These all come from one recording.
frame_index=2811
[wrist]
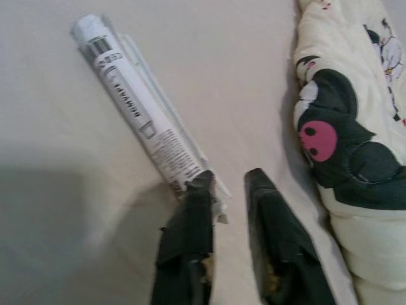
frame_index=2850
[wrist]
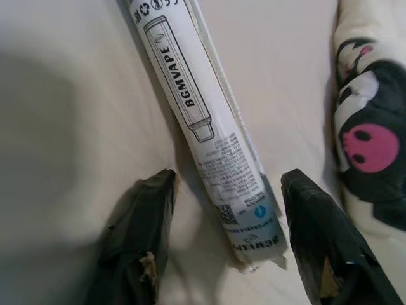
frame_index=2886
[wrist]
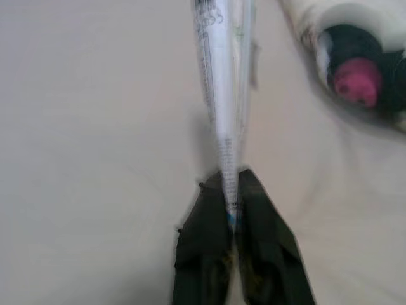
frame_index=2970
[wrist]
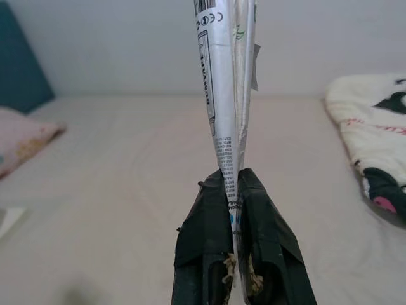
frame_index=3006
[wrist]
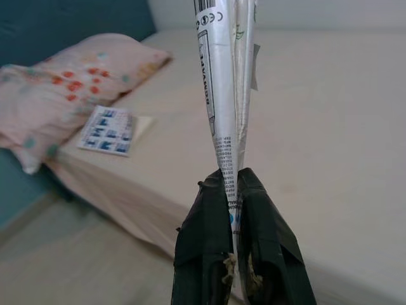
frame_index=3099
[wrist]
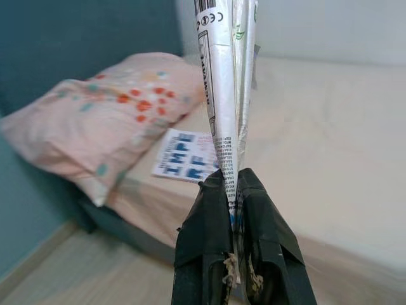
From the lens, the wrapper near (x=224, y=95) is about 9.0 cm away.
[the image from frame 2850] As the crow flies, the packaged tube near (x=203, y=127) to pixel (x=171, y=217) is 3.4 cm.
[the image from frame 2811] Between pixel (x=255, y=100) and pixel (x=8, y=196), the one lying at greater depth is pixel (x=255, y=100).
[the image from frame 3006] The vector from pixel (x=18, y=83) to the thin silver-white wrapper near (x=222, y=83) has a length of 91.1 cm.
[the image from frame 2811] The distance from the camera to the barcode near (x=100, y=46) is 13.0 cm.
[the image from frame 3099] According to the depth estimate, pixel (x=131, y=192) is 66.9 cm from the camera.
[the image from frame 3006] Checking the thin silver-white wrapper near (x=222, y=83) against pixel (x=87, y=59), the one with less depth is the thin silver-white wrapper near (x=222, y=83).
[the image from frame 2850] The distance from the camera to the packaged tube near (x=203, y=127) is 9.5 cm.
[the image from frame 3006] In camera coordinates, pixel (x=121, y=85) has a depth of 84.6 cm.
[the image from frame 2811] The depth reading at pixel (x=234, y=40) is 23.8 cm.
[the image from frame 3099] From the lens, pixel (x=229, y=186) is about 8.7 cm away.
